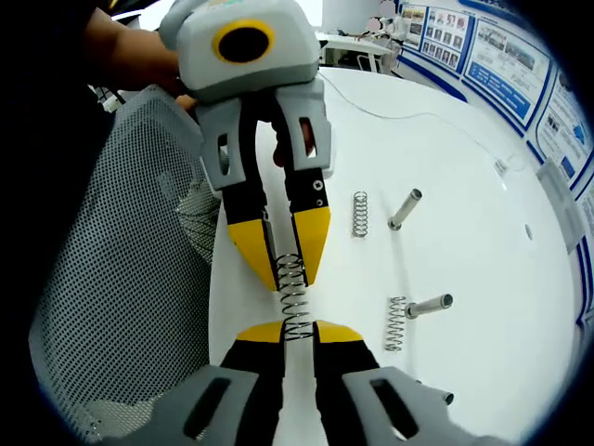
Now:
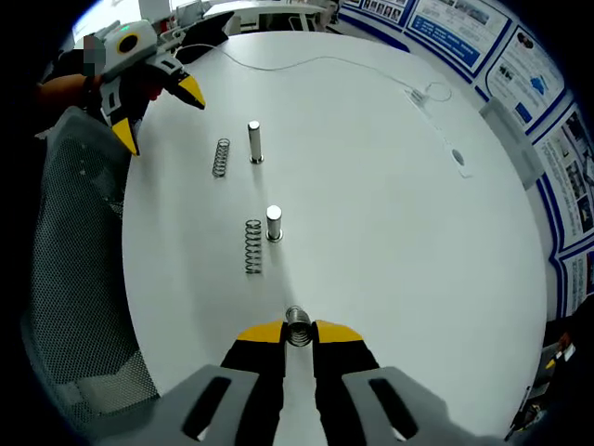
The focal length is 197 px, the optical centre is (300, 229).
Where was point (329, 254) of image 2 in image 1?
[448, 331]
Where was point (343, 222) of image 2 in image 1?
[460, 301]
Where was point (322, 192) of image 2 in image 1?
[447, 270]
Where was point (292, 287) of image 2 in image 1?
[416, 363]
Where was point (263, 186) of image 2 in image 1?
[400, 256]
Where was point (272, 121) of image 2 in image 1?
[398, 180]
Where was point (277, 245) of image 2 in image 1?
[410, 322]
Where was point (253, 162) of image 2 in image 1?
[389, 226]
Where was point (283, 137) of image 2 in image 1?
hidden
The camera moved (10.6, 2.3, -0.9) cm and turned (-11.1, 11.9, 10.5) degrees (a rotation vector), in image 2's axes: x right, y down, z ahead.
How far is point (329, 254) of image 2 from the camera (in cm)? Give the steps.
In image 1: (448, 331)
Lens distortion: too large to triangulate
Depth: about 19.7 cm
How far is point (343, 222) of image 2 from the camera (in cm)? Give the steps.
In image 1: (460, 301)
Lens distortion: too large to triangulate
Depth: about 21.0 cm
